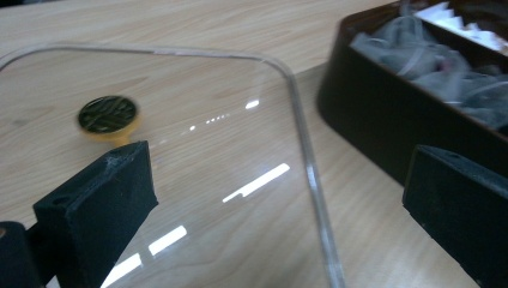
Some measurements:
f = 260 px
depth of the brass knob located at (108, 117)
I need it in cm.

14.6 centimetres

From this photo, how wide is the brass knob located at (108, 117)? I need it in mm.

32 millimetres

